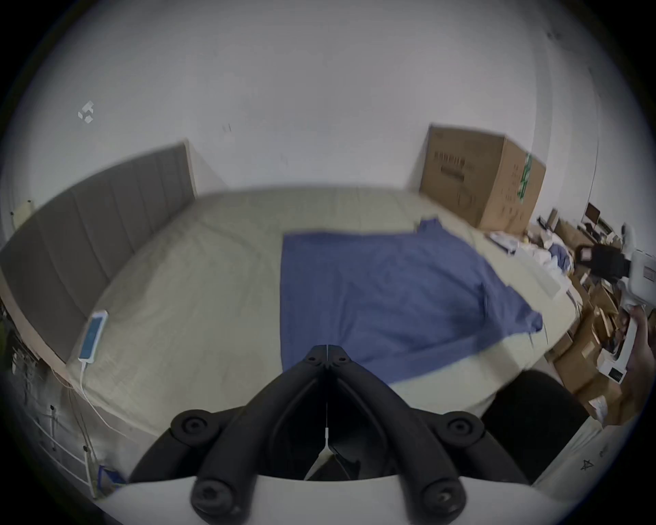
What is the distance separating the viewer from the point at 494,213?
70.2 cm

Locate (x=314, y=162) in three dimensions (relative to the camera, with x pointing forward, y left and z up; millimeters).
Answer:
(1052, 84, 598)

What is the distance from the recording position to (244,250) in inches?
20.20

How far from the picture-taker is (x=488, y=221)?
0.729 m

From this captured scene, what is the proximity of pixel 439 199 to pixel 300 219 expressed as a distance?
0.890m

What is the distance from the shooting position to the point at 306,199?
88.4 centimetres

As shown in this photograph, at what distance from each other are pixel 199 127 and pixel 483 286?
1.480 meters

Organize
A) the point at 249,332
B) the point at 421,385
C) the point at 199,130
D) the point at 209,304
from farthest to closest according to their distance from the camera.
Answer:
1. the point at 199,130
2. the point at 209,304
3. the point at 249,332
4. the point at 421,385

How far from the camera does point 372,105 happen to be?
874 millimetres

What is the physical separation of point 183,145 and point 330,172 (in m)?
0.910

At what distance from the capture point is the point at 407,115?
0.921m

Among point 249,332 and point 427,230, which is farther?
point 427,230

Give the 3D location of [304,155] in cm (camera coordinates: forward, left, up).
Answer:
(101.7, 14.1, 63.0)

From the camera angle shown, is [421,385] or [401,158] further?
[401,158]

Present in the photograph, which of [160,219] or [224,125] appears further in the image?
[224,125]

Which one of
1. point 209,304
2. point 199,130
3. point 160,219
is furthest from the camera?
point 199,130

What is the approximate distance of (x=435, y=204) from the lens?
982 mm

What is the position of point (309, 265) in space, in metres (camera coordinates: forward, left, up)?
(0.465, 0.045, -0.006)

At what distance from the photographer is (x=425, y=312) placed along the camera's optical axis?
0.350 meters

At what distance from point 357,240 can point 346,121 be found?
83.1 centimetres

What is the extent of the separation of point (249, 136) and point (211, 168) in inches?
11.95

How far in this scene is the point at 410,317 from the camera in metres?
0.339

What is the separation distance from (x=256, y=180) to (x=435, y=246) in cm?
102.4
